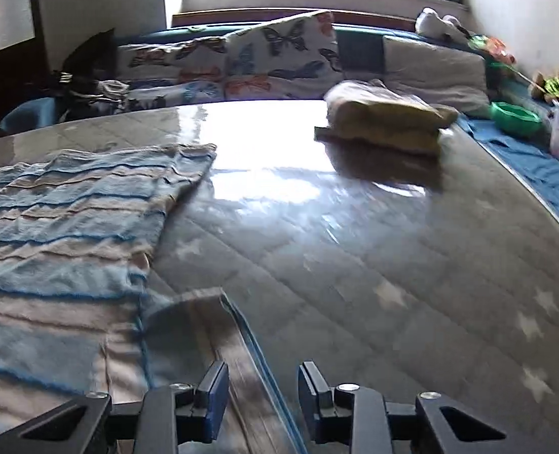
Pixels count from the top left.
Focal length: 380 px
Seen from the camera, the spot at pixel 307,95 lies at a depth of 1798 mm.
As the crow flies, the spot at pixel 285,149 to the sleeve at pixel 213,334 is 269 mm.
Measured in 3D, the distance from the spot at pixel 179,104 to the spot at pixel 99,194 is 1476 mm.
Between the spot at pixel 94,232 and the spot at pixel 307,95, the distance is 1684 mm.
